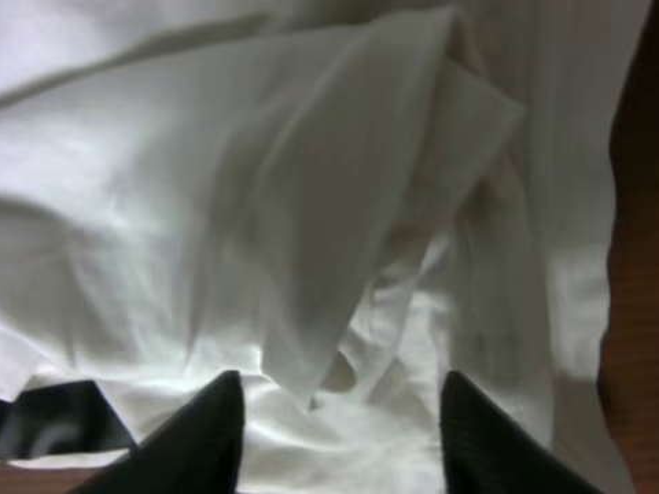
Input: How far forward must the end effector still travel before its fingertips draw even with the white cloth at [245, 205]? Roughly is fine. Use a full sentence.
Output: In the gripper's forward direction, the gap from the tips to the white cloth at [245, 205] measures 0.02 m.
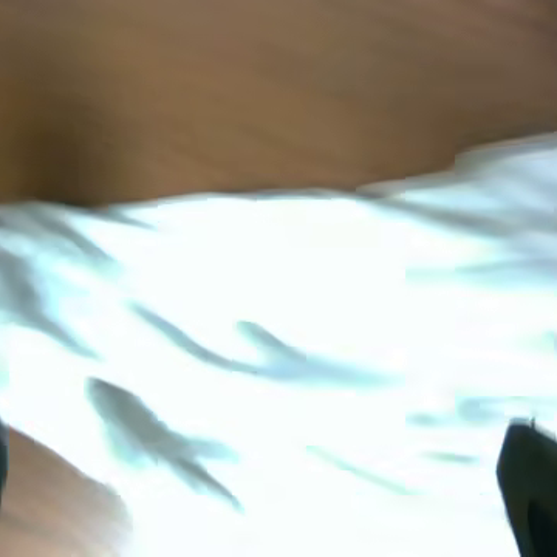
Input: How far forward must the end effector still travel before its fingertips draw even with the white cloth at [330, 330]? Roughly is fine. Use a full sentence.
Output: In the gripper's forward direction, the gap from the tips to the white cloth at [330, 330] measures 0.18 m.
